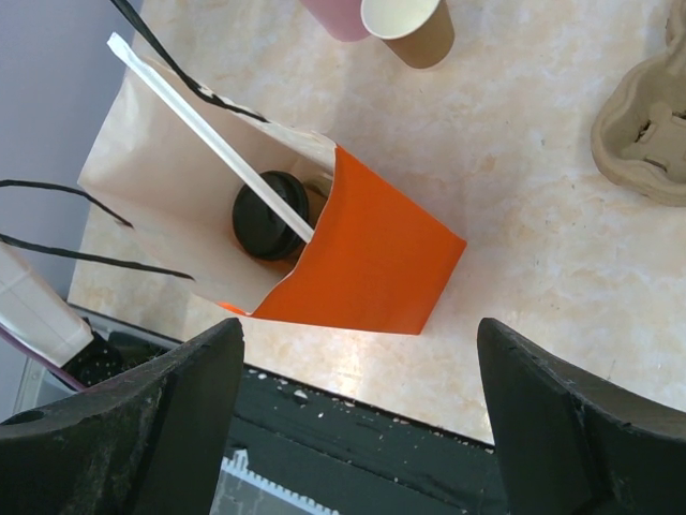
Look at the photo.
> Please determine whether pixel x=32, y=326 is closer to the camera than pixel x=541, y=480.
no
> Who is nearer to the camera, pixel x=200, y=243 or pixel x=315, y=376?
pixel x=200, y=243
> Tell me how far into the scene pixel x=25, y=341 sits, measured from the camera. Round it. Write numbers in words.
fifty centimetres
> i need the depth for pixel x=206, y=457
Round it. Write numbers in words.
eleven centimetres
